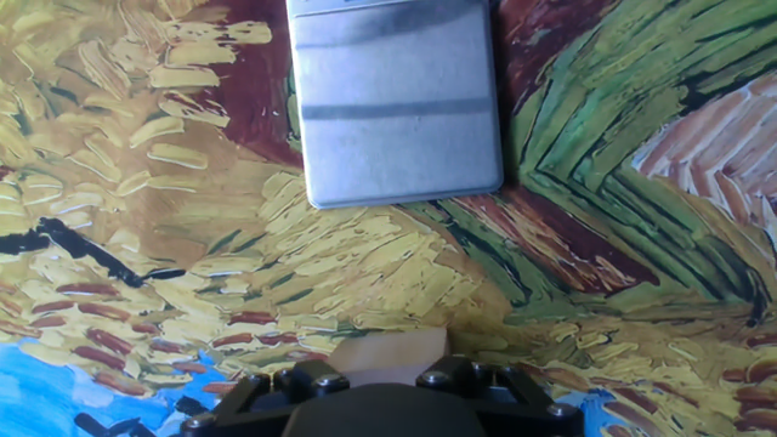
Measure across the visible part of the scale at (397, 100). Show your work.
Real span ≈ 10.0 cm
Opposite edges: (298, 106), (495, 88)
Apparent span = √((495 − 298)² + (106 − 88)²) = 198 px
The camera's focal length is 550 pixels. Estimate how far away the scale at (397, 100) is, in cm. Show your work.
Depth = focal length × real span ÷ apparent span = 550 × 10.0 ÷ 198 = 27.8 cm
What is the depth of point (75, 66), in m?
0.307
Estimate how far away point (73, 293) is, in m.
0.315
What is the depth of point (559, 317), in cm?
28.1
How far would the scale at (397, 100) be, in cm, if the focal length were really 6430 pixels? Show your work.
Depth = focal length × real span ÷ apparent span = 6430 × 10.0 ÷ 198 = 324.7 cm
